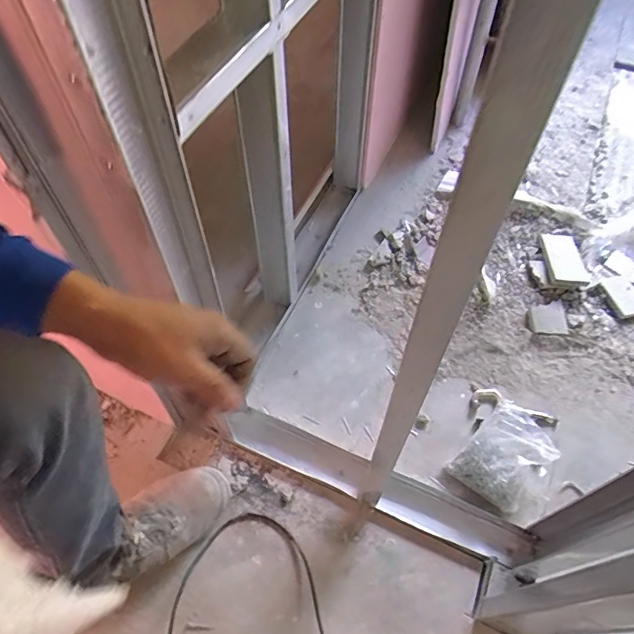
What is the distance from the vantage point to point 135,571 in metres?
0.752

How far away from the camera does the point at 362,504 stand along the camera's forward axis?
0.868 metres

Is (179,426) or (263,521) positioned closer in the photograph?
(263,521)

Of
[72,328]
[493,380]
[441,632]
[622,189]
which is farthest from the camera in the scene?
[622,189]

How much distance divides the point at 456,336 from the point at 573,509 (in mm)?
413

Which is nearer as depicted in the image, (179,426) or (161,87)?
(161,87)

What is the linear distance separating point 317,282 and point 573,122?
3.118 ft

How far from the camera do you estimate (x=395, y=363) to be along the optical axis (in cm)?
102.6

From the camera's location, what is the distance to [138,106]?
1.438ft

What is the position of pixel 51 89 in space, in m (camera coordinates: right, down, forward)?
(-0.204, -0.174, 0.375)

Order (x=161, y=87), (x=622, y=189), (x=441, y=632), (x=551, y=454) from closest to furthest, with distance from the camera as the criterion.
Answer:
(x=161, y=87)
(x=441, y=632)
(x=551, y=454)
(x=622, y=189)

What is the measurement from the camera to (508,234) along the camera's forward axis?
1.201 meters

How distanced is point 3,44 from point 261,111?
16.26 inches

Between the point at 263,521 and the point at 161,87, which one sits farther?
the point at 263,521

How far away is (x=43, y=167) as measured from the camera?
455mm

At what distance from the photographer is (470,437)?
2.994 feet

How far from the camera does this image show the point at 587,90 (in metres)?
1.527

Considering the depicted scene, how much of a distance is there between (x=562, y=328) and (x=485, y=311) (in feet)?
0.537

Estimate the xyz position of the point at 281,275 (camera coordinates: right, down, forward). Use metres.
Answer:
(-0.073, -0.085, 1.004)

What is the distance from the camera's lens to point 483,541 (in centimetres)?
85.8

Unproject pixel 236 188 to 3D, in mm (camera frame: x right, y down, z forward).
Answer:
(-148, -239, 907)

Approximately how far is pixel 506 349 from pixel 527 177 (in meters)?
0.532

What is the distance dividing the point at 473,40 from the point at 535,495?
1410 millimetres
